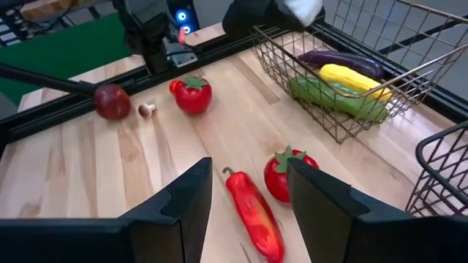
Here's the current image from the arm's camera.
Turning the picture a quarter turn clockwise, is the thin green pepper located at (304, 87) then below or above the tomato located at (192, 90)?
A. above
B. below
Answer:
B.
Would a hand coming straight in from the right edge of the frame pass the tomato located at (192, 90)'s horizontal position before reaching the thin green pepper located at (304, 87)'s?
A. yes
B. no
Answer:
B.
To bring the camera into contact with one of the tomato located at (192, 90) or the red pepper located at (254, 211), which needs more travel?
A. the tomato
B. the red pepper
Answer:
A.
Does a band rising from the image's bottom edge touch the red pepper located at (254, 211) before it touches the tomato located at (192, 90)?
A. yes
B. no
Answer:
A.
